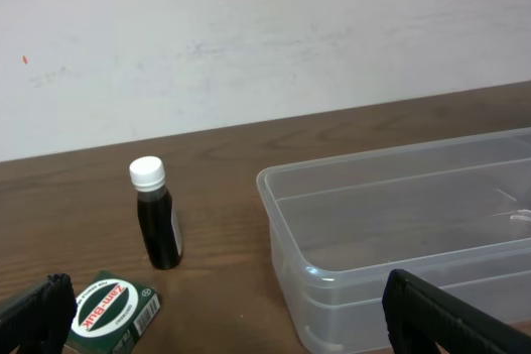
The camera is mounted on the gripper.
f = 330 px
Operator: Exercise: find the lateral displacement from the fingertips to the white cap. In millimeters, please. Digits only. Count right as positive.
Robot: -68
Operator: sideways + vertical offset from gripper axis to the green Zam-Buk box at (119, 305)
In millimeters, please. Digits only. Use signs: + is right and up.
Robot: -86, -152
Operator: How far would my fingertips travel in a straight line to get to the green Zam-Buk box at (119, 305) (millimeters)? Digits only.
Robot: 217
